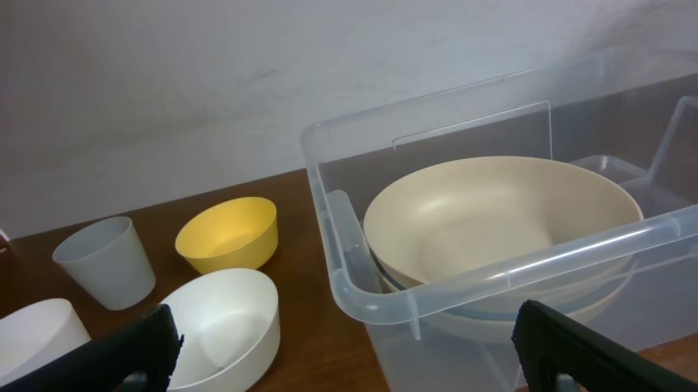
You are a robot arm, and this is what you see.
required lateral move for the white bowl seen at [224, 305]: Left
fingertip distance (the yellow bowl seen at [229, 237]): 39cm
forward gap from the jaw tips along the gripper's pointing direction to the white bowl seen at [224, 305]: 19cm
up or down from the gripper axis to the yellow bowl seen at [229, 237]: Down
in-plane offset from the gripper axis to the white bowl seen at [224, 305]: 12cm to the left and 17cm down
